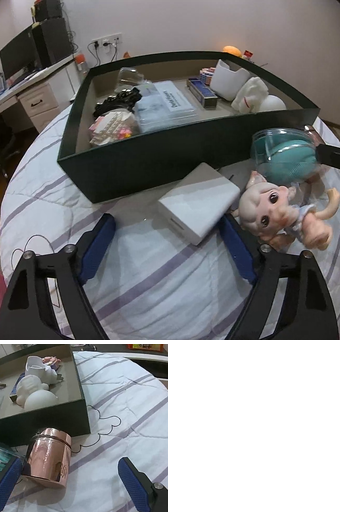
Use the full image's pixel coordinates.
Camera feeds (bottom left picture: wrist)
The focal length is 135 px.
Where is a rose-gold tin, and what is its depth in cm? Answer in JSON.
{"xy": [50, 459], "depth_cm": 11.1}
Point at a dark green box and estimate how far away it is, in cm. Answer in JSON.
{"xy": [19, 426], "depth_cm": 13.5}
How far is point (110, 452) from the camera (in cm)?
13.7
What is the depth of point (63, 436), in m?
0.13
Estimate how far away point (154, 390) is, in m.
0.17
